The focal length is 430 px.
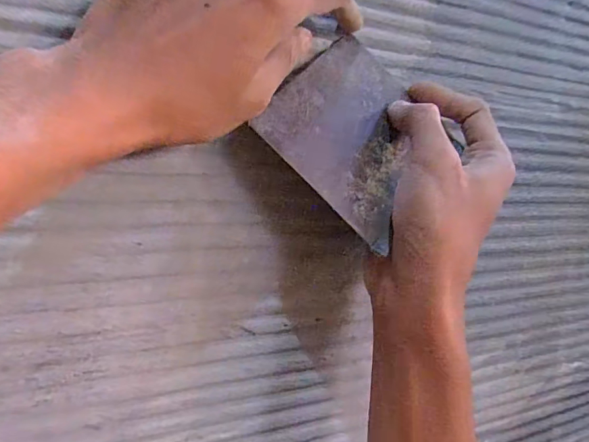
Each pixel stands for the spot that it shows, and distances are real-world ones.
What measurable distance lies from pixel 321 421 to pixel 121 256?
172 millimetres

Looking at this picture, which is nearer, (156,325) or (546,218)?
(156,325)

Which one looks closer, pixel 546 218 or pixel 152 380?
pixel 152 380

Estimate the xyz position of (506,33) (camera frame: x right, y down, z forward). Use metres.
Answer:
(0.161, -0.142, 0.330)

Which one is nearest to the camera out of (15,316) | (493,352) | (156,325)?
(15,316)

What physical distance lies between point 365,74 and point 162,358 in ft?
0.675

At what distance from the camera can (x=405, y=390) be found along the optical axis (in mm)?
222

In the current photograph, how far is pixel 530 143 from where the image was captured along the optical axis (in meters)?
0.355

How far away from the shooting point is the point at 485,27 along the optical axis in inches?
12.72

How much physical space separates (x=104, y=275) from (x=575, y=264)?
0.390 m

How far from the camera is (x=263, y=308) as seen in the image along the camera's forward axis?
26.6 centimetres

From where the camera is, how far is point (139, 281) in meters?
0.236

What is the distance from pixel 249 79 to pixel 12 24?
0.361ft

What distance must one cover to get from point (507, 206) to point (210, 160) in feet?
0.816

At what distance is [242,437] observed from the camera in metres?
0.271

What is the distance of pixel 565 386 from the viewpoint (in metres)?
0.405

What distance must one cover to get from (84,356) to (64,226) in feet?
0.228

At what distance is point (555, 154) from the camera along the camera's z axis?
367 millimetres

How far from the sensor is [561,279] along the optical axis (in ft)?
1.269

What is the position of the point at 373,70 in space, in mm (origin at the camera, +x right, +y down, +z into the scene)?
(49, -93, 267)

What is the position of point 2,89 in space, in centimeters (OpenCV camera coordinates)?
(-10.1, -4.5, 15.0)

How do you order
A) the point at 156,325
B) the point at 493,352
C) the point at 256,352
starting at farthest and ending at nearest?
the point at 493,352 > the point at 256,352 > the point at 156,325
